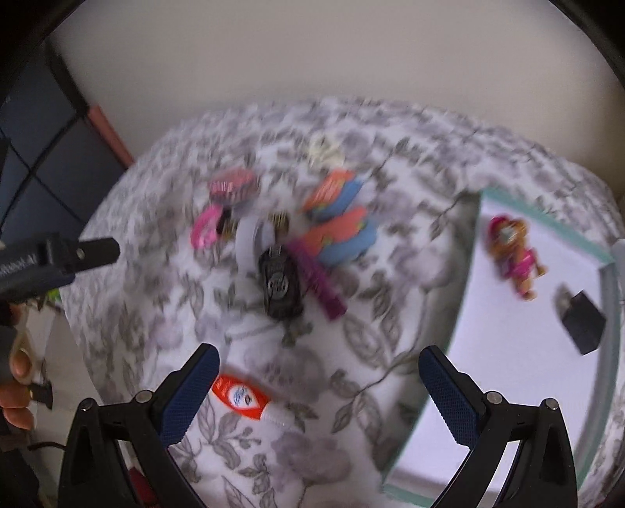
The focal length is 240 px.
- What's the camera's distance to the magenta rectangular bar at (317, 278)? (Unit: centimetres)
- That's 20.3 cm.
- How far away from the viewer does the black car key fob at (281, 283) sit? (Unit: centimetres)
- Its depth is about 20.1 cm.
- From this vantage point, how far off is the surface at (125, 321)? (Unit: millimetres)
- It's 260 mm away.
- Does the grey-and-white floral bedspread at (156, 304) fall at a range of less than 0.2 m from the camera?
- Nope
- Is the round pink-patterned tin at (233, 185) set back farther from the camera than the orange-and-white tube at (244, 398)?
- Yep
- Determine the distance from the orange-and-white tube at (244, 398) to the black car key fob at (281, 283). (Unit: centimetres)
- Best guess: 10.2 cm.
